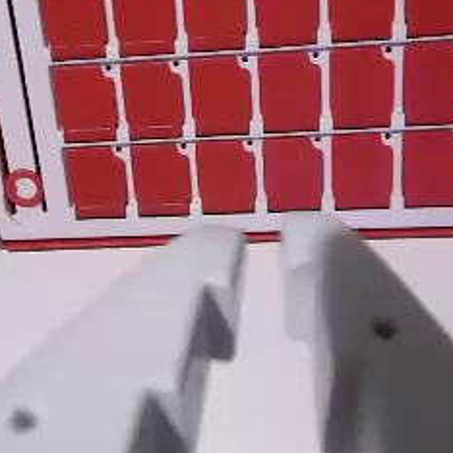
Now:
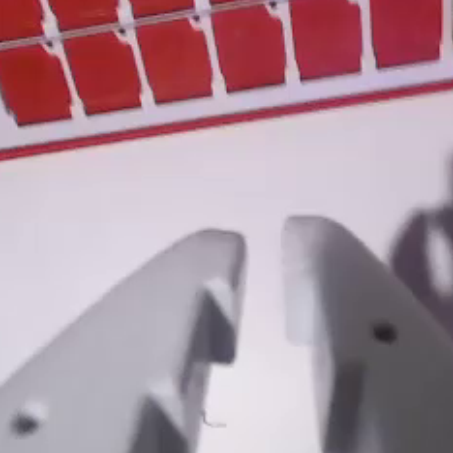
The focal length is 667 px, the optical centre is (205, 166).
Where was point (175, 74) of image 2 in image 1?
[223, 188]
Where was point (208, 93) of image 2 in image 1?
[251, 210]
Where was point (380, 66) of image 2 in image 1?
[407, 205]
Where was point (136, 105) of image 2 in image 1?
[185, 213]
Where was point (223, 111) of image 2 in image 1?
[263, 228]
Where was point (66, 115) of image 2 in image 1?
[121, 214]
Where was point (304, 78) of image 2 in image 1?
[339, 207]
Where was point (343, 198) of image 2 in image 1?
hidden
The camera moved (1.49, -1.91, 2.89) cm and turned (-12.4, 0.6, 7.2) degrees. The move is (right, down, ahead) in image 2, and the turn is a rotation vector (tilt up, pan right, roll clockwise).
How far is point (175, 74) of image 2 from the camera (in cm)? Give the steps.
Same point in image 1: (223, 188)
Lens distortion: small
Without the rotation = (223, 188) rotated by (12.4, -0.6, -7.2) degrees = (210, 41)
Disparity in x = 210 - 175 = 35 px
Pixels from centre = 210 - 205 = 5 px
Depth = (focal length * move right - pixels from centre * move ahead) / disparity = (667 * 1.49 - 5 * 2.89) / 35 = (993.83 - 14.45) / 35 = 979.38 / 35 = 28.0 cm
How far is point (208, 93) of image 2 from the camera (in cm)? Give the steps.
Same point in image 1: (251, 210)
Lens distortion: small
Without the rotation = (251, 210) rotated by (12.4, -0.6, -7.2) degrees = (240, 59)
Disparity in y = 59 - 93 = -34 px
Pixels from centre = 59 - 166 = -107 px
Depth = (focal length * move down - pixels from centre * move ahead) / disparity = (667 * (-1.91) - (-107) * 2.89) / (-34) = (-1273.97 - (-309.23)) / (-34) = -964.74 / (-34) = 28.4 cm
